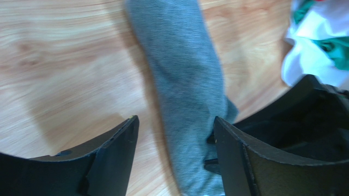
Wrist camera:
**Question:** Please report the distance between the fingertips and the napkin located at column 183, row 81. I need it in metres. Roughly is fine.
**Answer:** about 0.05 metres

